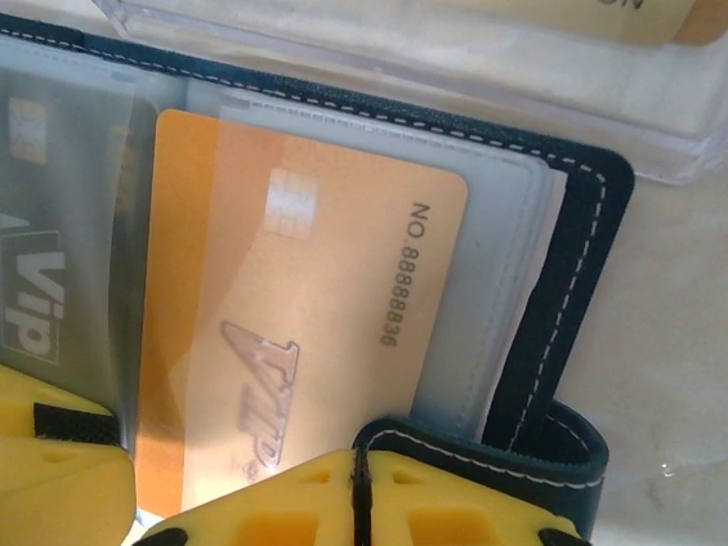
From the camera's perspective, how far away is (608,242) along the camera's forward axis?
0.075 meters

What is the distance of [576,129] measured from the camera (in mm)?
79

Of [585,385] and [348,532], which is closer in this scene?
[348,532]

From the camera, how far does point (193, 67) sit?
3.29 inches

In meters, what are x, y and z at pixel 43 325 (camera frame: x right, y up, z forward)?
(-0.065, -0.011, 0.101)

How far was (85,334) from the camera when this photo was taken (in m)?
0.099

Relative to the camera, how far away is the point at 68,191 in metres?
0.091

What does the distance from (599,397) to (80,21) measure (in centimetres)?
12.1

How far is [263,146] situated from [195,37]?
31 mm

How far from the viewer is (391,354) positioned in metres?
0.085

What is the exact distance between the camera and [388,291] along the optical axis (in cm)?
8.2

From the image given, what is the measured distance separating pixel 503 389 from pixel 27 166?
0.306ft

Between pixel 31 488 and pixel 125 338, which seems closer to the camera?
pixel 31 488

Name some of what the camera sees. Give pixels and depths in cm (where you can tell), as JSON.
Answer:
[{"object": "clear plastic box", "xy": [465, 47]}, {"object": "orange credit card", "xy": [298, 317], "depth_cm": 8.6}, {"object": "dark navy card holder", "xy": [584, 233], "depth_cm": 7.3}]

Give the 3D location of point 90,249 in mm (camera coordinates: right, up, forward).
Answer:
(-51, 4, 93)

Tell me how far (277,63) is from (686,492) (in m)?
0.102

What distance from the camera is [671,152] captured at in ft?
0.249
